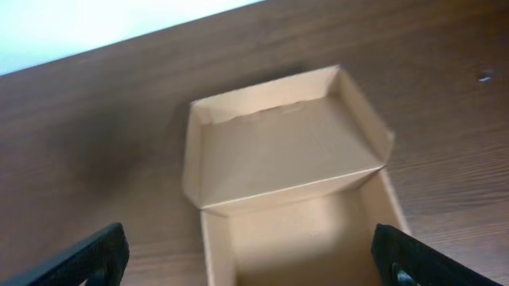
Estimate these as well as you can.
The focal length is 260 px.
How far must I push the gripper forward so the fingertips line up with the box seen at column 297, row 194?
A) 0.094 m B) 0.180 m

B

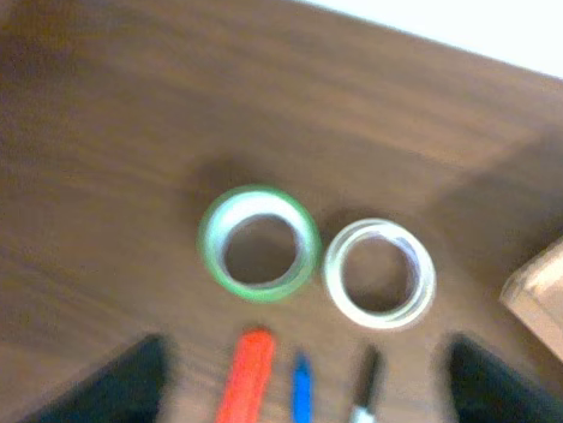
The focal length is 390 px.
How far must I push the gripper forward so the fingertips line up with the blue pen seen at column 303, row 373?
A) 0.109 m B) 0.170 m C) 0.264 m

B

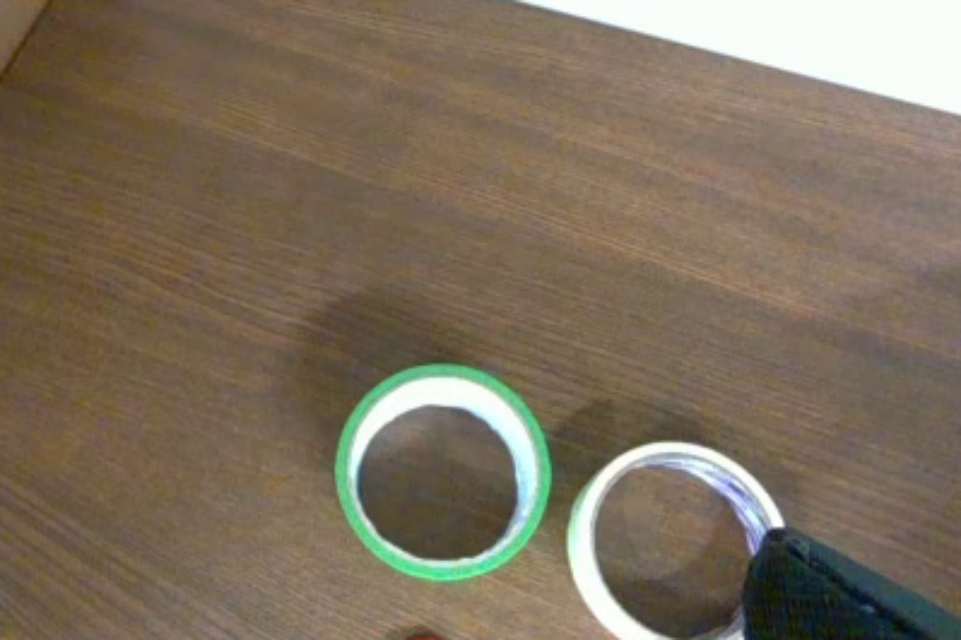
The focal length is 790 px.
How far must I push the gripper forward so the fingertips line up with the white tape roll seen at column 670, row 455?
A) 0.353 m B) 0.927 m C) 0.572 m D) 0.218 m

D

